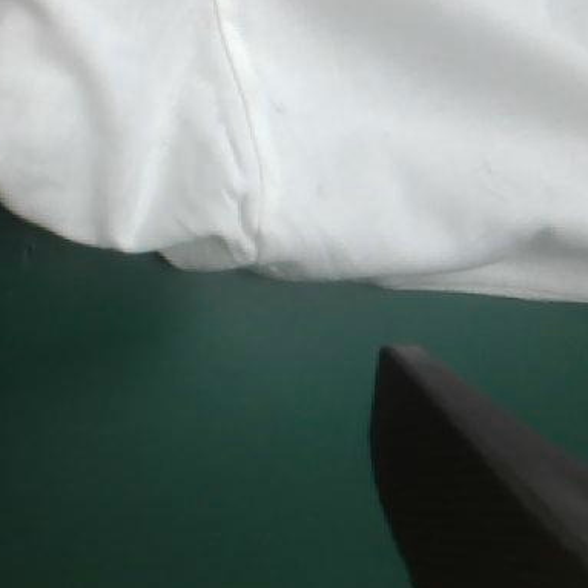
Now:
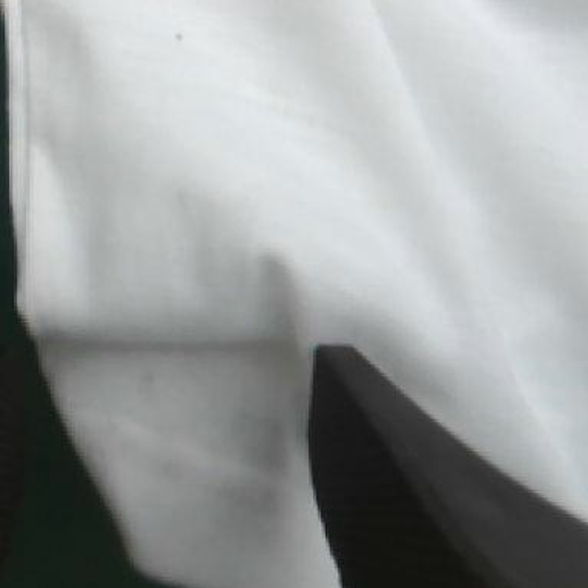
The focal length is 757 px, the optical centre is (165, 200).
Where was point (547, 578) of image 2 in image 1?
on the gripper
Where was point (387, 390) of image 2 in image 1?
on the gripper
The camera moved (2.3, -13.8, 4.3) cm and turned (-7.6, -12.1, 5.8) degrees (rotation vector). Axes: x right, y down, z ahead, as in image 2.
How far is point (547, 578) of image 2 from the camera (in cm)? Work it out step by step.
Match in image 1: it moves with the camera, so can't triangulate
Estimated depth ≈ 6.2 cm
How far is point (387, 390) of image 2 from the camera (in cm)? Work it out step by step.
Match in image 1: it moves with the camera, so can't triangulate
Estimated depth ≈ 10.0 cm
